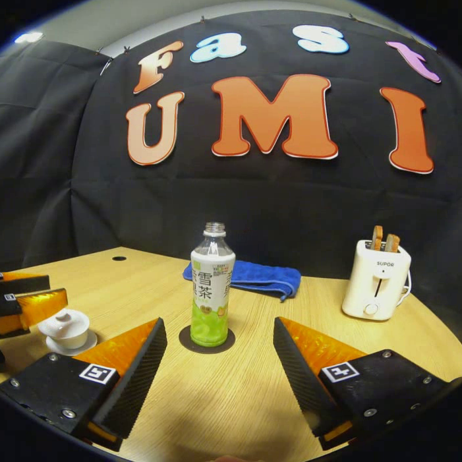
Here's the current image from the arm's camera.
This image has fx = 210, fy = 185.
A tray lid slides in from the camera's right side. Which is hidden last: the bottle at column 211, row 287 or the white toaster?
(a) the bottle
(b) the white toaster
a
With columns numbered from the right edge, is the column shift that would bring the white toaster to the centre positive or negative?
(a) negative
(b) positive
b
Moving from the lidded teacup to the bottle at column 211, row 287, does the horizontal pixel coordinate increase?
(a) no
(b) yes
b
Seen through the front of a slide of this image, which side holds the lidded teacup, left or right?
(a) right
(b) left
b
